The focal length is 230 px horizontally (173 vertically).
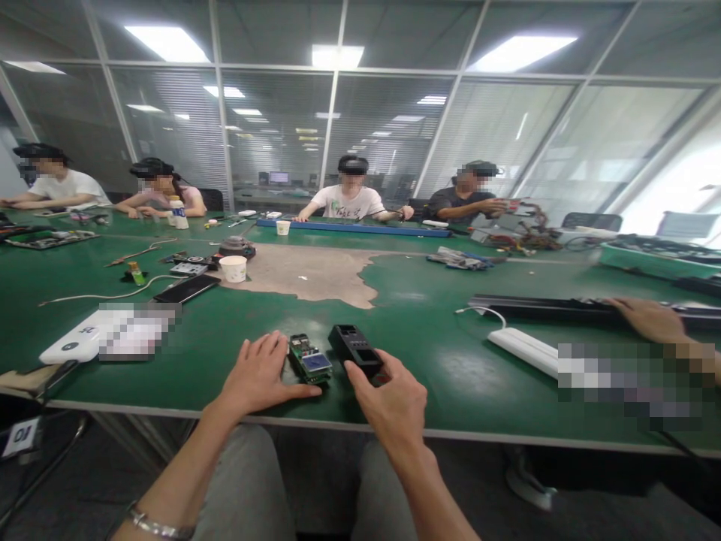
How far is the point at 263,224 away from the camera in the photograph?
133.5 cm

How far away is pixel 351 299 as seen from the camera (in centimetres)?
63.9

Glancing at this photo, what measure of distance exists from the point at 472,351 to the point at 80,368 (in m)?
0.69

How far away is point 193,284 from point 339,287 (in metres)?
0.42

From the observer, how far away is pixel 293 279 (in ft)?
2.26

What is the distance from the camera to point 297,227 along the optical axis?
126.3 centimetres

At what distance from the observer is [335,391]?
14.27 inches

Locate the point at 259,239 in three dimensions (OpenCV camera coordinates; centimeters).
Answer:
(-55.0, -22.8, 118.0)

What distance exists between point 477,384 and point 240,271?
0.59 metres

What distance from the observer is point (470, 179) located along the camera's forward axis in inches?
73.76

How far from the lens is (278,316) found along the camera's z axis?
19.52 inches

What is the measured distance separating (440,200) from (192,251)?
196.8 centimetres

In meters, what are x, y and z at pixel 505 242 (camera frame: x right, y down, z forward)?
(0.725, -0.194, 1.482)

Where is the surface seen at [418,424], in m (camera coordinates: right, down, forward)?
(0.061, 0.231, 0.292)

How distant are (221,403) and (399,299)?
0.54 m

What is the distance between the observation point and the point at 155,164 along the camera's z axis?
1.18m

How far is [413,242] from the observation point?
1.58 metres
